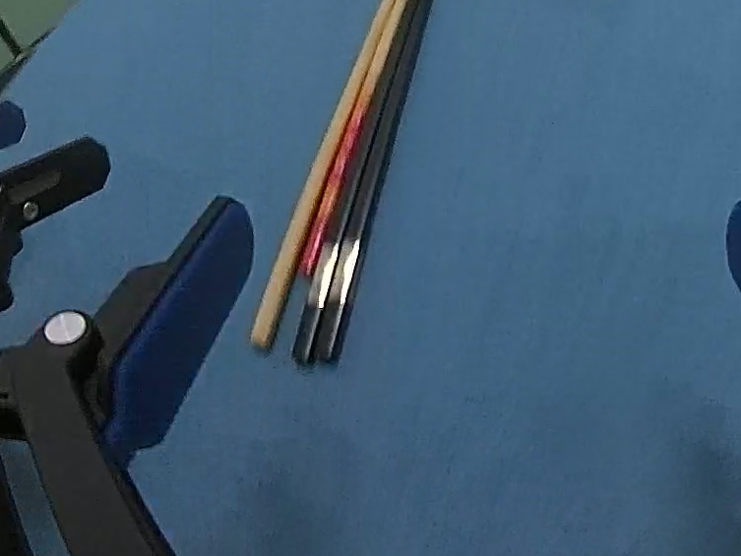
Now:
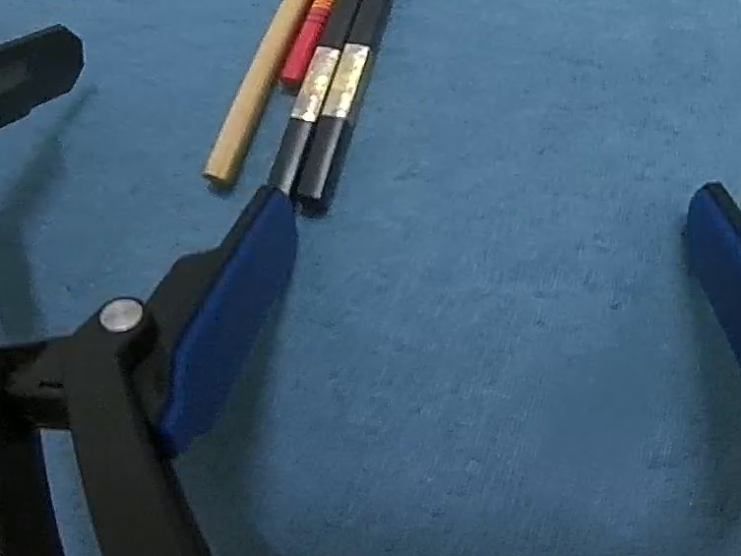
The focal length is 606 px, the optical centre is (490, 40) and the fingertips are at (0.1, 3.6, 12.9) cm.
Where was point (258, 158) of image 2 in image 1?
[286, 329]
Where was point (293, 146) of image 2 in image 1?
[310, 321]
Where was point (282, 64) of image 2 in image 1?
[299, 259]
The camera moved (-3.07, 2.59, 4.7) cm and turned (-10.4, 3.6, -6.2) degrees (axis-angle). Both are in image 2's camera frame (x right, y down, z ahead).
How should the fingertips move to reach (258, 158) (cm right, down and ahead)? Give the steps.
In image 1: (286, 329)
Lens distortion: too large to triangulate
Depth by eye ≈ 13.6 cm
Right of the camera ≈ -5.6 cm
Down from the camera ≈ 2.8 cm
Offset = (right, down, depth) - fingertips = (-5.6, 2.8, 13.6) - (0.1, 3.6, 12.9) = (-5.7, -0.8, 0.7) cm
Would closing now pinch that exact spot? no
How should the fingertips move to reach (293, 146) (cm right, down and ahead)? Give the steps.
In image 1: (310, 321)
Lens distortion: too large to triangulate
Depth by eye ≈ 13.3 cm
Right of the camera ≈ -4.5 cm
Down from the camera ≈ 2.4 cm
Offset = (right, down, depth) - fingertips = (-4.5, 2.4, 13.3) - (0.1, 3.6, 12.9) = (-4.6, -1.2, 0.4) cm
Would closing now pinch that exact spot? maybe
